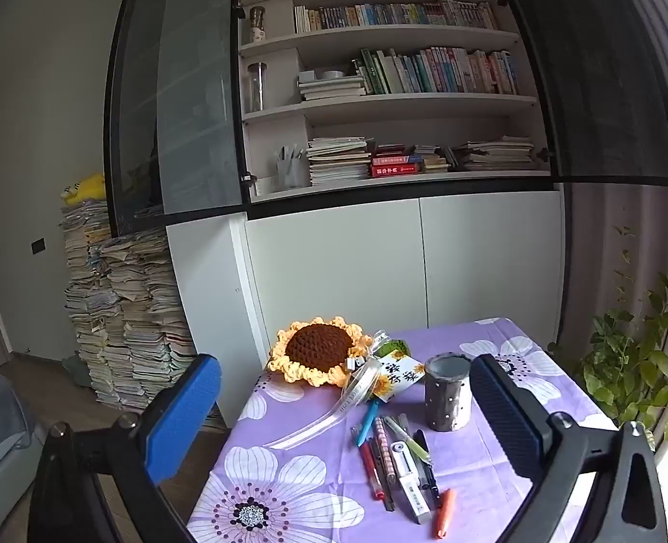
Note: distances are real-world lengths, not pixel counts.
What is the distance between the spot at pixel (562, 126) and the spot at pixel (554, 366), measured point to point? Don't use digits.

Seventy-seven centimetres

Find the depth of the spot at pixel (453, 382). Don't use digits.

Thirty-three centimetres

Please give distance of the spot at pixel (220, 267) from the spot at pixel (453, 382). Don't use digits.

Seventy-one centimetres

Not the pixel distance, the real one: how far is the spot at pixel (493, 417) from the spot at pixel (155, 155)? Don't use digits.

Sixty-three centimetres

Is the spot at pixel (220, 267) farther from the camera than the spot at pixel (326, 475)? Reply YES or NO.

YES

The spot at pixel (554, 366) vs the spot at pixel (493, 417): is the first one nearer the camera? Reply YES or NO.

NO

Give the depth of the spot at pixel (155, 155) relative to the camera. Don't use digits.

Forty-eight centimetres

